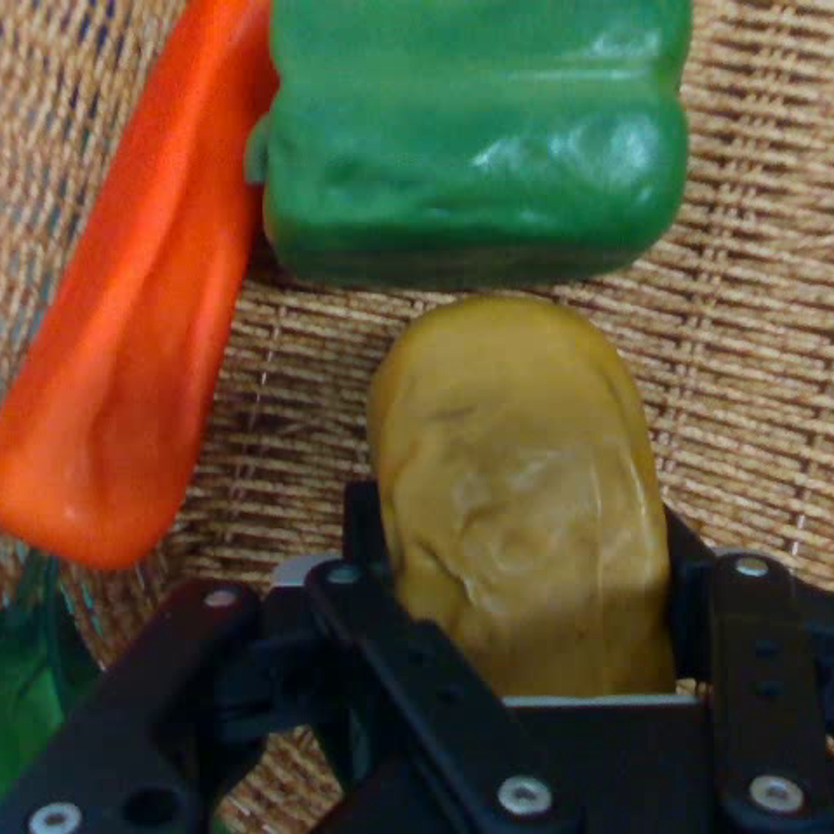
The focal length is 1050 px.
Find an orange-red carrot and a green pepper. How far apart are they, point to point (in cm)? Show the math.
Orange-red carrot: at (125, 332), depth ≈ 21.1 cm
Green pepper: at (473, 131), depth ≈ 18.6 cm
Gap in the image plane ≈ 7.4 cm
Depth gap = 21.1 - 18.6 = 2.5 cm
Straight-line distance = sqrt(gap in the image plane^2 + depth gap^2) = sqrt(7.4^2 + 2.5^2) = 7.8 cm
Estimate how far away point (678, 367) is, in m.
0.231
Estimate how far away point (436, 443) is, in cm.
16.6
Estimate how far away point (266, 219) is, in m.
0.204
